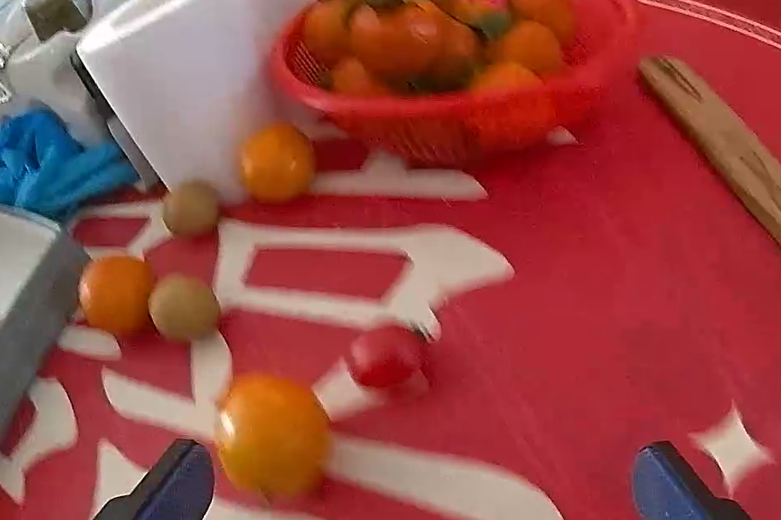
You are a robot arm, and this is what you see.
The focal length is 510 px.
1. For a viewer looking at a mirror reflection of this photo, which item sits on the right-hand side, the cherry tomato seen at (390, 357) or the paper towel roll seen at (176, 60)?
the paper towel roll
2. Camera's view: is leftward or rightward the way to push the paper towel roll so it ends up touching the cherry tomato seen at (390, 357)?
rightward
